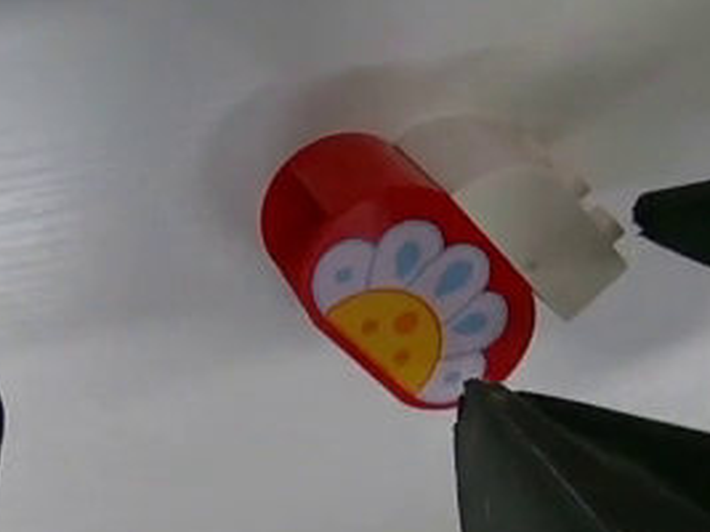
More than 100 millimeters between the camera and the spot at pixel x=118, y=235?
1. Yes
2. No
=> 1.
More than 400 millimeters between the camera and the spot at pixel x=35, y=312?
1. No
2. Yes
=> 1.
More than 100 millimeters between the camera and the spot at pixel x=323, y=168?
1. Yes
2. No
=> 1.
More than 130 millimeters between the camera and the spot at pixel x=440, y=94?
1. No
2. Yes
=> 2.
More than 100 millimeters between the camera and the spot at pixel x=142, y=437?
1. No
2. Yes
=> 2.
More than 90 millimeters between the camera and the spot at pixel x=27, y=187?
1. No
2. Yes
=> 2.
